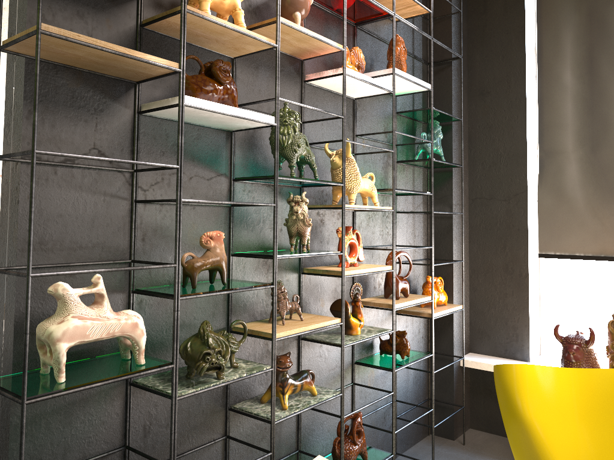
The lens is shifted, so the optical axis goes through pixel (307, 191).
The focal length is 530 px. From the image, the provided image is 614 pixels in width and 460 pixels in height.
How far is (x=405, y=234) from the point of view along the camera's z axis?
3.65m

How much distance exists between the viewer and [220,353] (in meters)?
1.92

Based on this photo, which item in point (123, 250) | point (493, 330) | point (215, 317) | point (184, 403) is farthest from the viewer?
point (493, 330)

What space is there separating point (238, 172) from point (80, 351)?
1.00 m

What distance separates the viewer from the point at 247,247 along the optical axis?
96.5 inches

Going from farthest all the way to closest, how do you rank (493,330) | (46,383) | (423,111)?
1. (493,330)
2. (423,111)
3. (46,383)

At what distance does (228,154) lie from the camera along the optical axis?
237cm

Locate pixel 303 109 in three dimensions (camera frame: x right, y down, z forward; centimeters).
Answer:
(-2, -43, 279)

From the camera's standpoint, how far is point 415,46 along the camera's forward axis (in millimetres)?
3854

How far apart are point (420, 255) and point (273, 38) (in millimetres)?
2030

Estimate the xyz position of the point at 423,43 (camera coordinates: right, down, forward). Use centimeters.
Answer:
(86, -110, 395)

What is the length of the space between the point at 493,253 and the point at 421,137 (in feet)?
3.58

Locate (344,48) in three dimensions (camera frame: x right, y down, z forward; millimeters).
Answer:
(187, -715, 2641)

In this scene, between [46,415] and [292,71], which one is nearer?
[46,415]

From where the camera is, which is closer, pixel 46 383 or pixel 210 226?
pixel 46 383

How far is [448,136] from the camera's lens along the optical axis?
3899 mm

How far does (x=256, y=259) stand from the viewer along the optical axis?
250 centimetres

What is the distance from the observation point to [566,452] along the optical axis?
233 centimetres

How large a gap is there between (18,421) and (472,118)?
3.51m

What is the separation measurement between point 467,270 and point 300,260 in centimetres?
182

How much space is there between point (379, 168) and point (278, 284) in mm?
1304

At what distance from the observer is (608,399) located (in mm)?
2364

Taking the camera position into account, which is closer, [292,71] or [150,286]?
[150,286]
